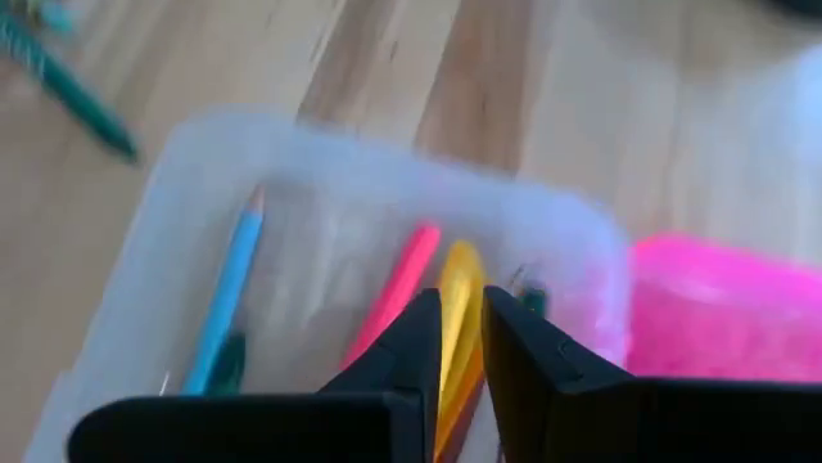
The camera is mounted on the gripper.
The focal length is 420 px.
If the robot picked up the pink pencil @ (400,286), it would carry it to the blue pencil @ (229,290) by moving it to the left in the frame.
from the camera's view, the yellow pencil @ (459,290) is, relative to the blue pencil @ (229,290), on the right.
